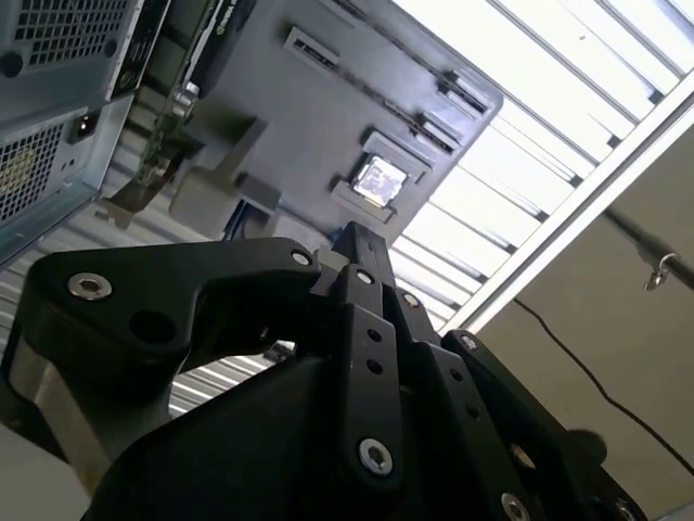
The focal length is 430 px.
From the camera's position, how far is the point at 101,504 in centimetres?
5.0

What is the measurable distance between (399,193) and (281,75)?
128 mm

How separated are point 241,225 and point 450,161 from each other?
0.172m

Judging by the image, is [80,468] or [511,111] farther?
[511,111]

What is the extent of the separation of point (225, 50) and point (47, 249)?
11.02 inches

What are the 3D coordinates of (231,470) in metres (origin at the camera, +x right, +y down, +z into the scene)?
(-0.016, 0.029, 0.058)

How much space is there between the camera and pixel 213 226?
224 millimetres

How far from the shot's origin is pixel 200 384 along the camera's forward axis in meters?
0.483

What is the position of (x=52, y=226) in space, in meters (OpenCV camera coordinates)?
(-0.209, -0.024, 0.302)

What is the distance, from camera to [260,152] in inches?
13.41

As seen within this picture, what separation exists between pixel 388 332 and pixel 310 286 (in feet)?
0.083

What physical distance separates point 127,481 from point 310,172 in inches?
12.32

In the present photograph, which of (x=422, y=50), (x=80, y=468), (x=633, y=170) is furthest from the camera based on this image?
(x=633, y=170)

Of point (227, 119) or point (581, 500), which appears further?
point (227, 119)

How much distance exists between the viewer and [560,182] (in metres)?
0.362

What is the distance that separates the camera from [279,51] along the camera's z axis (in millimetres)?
302

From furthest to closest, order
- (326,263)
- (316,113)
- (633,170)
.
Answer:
(633,170) → (316,113) → (326,263)

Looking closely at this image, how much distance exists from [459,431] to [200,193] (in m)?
0.179

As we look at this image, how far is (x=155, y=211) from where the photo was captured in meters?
0.377

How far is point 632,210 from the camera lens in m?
0.485

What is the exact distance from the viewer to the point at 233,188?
22.5 centimetres

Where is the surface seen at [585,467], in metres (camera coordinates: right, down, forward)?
(0.047, 0.041, 0.084)

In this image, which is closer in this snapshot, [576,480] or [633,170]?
[576,480]
